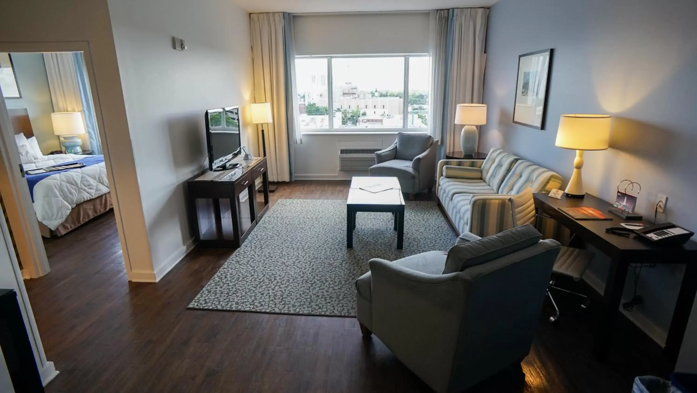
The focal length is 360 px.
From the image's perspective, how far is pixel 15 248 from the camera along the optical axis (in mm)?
3084

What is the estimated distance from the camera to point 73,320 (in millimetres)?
2520

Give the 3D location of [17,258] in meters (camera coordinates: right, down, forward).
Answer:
(-2.90, 0.54, 3.17)

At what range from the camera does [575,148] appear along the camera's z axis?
2.51m

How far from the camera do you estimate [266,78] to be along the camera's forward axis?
568 cm

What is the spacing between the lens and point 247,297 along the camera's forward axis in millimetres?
2760

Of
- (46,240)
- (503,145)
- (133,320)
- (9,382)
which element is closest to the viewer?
(9,382)

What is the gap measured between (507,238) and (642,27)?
1.82m

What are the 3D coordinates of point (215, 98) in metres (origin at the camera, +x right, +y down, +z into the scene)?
(-1.58, -1.16, 4.31)

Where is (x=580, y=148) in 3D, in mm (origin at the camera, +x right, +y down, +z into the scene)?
(1596, -330, 2492)

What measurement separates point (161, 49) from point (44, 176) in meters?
2.15

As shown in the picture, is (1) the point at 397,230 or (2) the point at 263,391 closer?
(2) the point at 263,391

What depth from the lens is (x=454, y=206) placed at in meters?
3.76

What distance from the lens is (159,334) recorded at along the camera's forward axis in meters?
2.36

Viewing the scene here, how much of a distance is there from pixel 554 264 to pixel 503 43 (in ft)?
11.9

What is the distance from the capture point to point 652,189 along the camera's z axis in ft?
7.45

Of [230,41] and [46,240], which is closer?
[46,240]

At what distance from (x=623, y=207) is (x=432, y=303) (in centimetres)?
166

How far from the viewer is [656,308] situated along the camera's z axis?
222cm

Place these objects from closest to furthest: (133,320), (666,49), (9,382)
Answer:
(9,382)
(666,49)
(133,320)

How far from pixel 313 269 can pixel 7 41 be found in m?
2.80

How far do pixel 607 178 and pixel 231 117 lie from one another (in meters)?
3.70

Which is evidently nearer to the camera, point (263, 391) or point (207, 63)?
point (263, 391)
